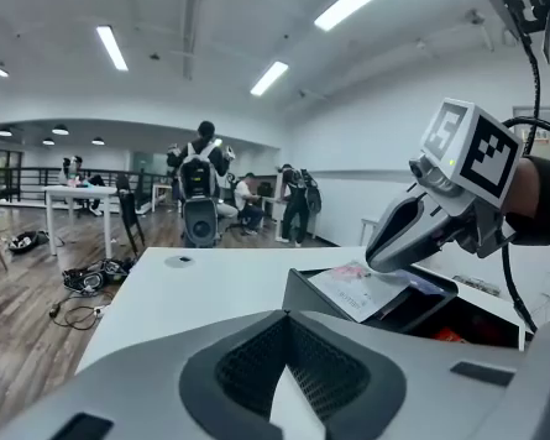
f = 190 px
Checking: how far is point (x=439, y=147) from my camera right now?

Its depth is about 0.128 m.

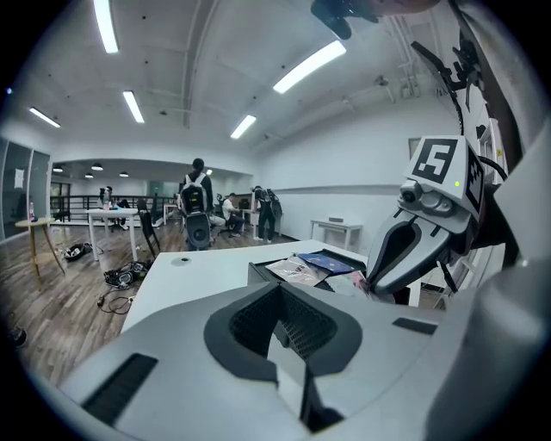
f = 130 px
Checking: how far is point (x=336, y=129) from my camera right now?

Its depth is about 2.315 m.

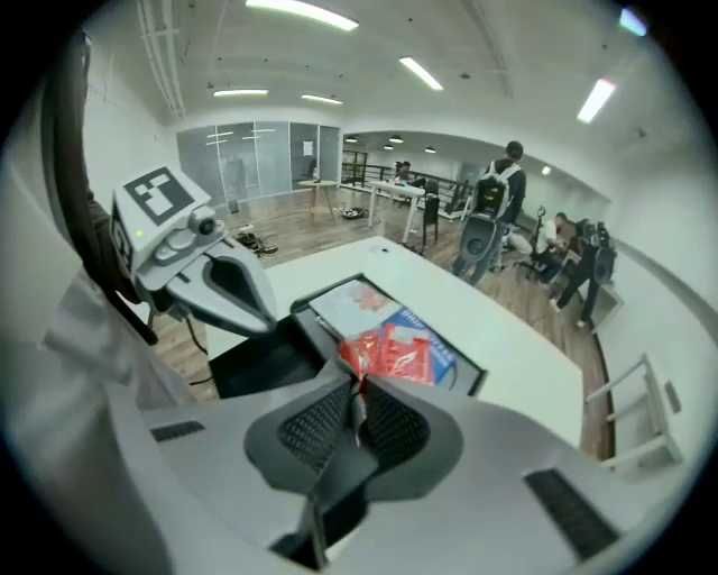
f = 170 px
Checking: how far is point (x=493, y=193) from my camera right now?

Its depth is about 1.135 m.

